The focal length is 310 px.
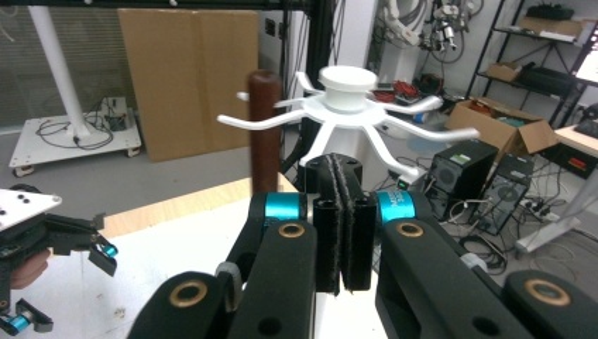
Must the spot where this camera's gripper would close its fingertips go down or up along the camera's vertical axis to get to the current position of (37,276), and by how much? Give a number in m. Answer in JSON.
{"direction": "down", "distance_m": 0.124}

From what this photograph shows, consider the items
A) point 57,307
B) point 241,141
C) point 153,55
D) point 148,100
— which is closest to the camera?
point 57,307

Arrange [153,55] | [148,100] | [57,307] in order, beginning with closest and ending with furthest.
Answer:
[57,307], [153,55], [148,100]

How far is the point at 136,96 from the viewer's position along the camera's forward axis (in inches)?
67.66

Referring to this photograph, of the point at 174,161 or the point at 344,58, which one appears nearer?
the point at 174,161

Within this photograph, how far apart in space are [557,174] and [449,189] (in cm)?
132.1

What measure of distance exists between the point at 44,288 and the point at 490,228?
179.7 centimetres

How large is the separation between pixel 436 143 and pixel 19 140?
115.60 inches

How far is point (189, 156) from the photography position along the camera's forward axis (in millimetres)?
2046

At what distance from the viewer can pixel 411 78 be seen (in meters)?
3.033

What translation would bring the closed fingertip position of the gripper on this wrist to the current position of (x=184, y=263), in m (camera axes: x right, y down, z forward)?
(-0.222, 0.168, 0.451)

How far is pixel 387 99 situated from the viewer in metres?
2.823

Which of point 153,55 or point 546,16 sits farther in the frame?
point 546,16

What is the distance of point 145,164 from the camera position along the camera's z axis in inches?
75.52

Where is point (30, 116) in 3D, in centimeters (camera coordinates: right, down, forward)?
(-189.5, -36.6, 214.2)

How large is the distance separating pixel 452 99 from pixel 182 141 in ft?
8.038

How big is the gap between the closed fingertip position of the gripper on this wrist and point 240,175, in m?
1.833

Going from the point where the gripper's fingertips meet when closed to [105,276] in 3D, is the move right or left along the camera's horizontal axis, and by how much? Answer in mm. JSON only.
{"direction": "left", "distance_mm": 347}

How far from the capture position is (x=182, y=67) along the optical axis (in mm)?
1749

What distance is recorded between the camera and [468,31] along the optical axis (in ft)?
9.305

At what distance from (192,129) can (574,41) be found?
9.517ft

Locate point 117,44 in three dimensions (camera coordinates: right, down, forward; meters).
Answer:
(-1.264, -0.862, 2.117)

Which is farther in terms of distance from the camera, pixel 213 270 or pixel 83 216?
pixel 83 216

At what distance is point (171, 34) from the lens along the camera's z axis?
5.358 ft

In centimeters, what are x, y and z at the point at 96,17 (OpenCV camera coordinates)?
(-132.5, -98.4, 198.5)

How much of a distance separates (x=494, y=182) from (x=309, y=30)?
3.784 feet

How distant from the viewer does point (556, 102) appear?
8.125 ft
